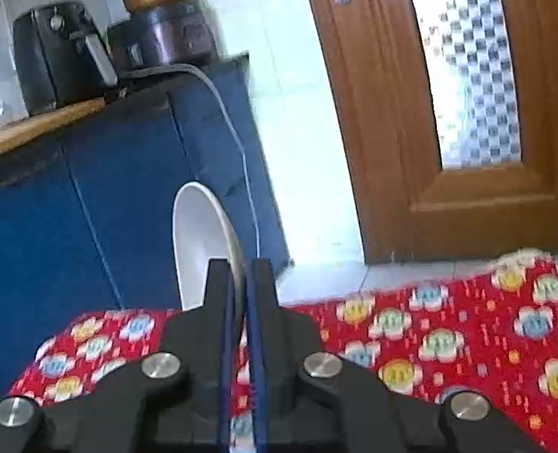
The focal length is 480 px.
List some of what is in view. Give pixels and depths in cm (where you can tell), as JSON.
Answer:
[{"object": "white spoon", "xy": [202, 241]}, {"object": "red flowered cloth", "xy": [466, 350], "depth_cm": 37.8}]

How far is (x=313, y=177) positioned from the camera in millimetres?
1593

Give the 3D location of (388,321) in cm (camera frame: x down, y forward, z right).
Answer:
(9.2, 44.1, 10.5)

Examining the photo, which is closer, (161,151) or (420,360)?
(420,360)

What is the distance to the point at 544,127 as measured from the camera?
119.5 centimetres

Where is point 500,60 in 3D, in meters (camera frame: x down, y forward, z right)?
(-0.434, 1.169, 0.627)

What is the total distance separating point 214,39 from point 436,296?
1.29 m

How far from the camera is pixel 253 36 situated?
143.0 cm

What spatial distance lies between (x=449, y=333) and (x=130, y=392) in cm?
38.1

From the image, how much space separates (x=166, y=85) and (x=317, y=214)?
0.74 metres

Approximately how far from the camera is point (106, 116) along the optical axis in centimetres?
95.7

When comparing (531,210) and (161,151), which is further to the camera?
(531,210)

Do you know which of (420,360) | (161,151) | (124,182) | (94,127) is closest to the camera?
(420,360)

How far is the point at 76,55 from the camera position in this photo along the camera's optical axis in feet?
3.56

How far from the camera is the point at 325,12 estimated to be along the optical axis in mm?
1283

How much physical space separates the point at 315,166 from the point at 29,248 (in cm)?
99.2

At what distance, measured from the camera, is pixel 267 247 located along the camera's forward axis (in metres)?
1.64

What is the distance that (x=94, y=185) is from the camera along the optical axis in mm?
963
